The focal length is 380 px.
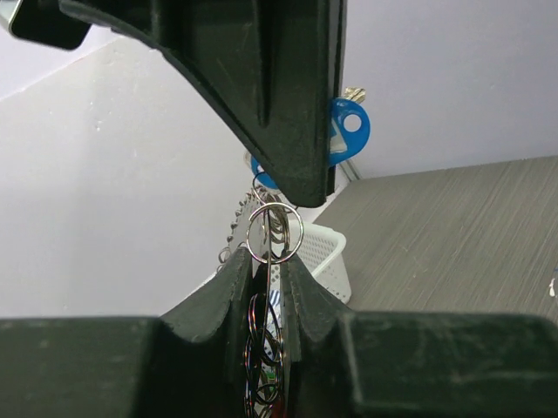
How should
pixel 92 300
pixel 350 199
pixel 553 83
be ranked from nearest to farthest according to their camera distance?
pixel 553 83 < pixel 92 300 < pixel 350 199

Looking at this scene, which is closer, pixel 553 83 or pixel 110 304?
pixel 553 83

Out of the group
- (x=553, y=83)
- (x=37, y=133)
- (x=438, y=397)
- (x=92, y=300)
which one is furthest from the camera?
(x=92, y=300)

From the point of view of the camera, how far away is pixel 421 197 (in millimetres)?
745

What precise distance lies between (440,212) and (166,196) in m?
0.534

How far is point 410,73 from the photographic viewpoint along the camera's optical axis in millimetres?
729

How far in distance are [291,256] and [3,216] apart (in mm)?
693

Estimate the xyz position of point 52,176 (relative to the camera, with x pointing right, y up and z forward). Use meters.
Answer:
(-0.410, 0.059, 0.670)

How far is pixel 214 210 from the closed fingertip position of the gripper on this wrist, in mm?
705

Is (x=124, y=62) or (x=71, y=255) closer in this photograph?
(x=71, y=255)

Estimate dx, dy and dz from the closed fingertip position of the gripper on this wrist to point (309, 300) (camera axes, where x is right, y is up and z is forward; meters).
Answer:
(0.013, -0.003, -0.060)

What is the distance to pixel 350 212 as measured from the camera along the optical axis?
86.3 cm

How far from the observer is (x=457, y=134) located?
74.1 centimetres

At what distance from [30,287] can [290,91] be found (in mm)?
708

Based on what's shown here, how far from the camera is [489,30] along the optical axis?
1.938ft

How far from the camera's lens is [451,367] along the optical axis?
0.104 feet

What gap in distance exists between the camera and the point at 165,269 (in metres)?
0.780

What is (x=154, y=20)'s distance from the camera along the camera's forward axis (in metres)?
0.129

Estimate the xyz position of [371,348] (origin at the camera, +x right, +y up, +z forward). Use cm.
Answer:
(0.8, -1.2, 3.3)

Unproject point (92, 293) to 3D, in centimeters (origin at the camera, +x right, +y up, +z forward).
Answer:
(-35.4, -16.2, 70.5)

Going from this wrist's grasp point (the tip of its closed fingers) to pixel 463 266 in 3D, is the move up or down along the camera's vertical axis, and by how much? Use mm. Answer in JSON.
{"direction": "down", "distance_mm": 62}

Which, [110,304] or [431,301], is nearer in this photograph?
[431,301]

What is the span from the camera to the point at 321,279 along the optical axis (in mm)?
549

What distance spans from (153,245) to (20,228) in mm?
235

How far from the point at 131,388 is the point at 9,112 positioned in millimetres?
773

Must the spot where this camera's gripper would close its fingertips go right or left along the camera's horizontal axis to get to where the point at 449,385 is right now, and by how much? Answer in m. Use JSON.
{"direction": "right", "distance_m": 0.020}

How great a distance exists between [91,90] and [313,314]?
0.760 metres
